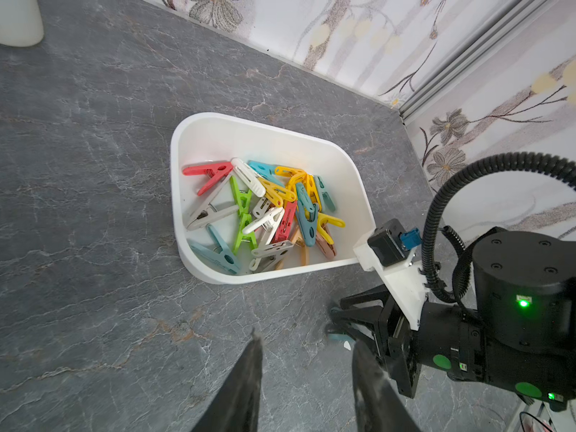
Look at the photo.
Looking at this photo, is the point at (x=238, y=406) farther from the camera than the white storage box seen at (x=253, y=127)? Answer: no
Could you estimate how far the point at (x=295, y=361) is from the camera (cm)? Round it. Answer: 26 cm
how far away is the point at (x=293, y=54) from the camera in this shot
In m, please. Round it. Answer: 0.51 m
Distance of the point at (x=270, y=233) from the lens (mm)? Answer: 282 mm
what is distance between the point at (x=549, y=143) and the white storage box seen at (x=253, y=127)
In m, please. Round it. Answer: 0.65 m
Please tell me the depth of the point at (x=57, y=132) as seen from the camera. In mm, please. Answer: 233 mm
